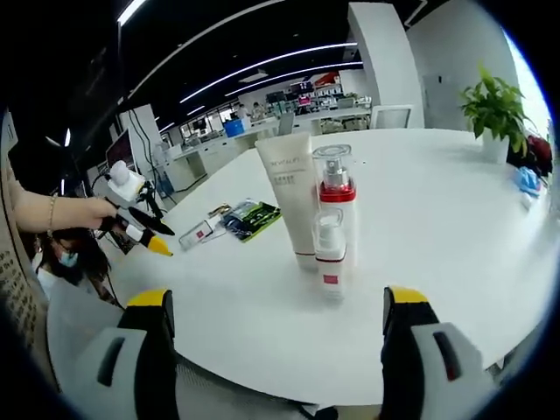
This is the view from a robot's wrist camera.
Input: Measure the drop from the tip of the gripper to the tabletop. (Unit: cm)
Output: 10.1 cm
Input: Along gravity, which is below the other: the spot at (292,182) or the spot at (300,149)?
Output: the spot at (292,182)
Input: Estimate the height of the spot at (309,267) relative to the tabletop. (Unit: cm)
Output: 0.0 cm
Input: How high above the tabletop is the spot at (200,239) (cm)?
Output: 0.0 cm
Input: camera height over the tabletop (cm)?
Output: 21.3 cm
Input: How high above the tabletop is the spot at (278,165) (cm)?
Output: 15.7 cm
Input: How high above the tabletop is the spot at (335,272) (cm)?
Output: 6.4 cm
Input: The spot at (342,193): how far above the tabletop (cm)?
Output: 12.5 cm
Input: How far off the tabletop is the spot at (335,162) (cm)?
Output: 15.4 cm
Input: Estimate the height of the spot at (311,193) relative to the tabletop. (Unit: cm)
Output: 12.1 cm
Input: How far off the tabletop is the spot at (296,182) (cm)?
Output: 13.6 cm
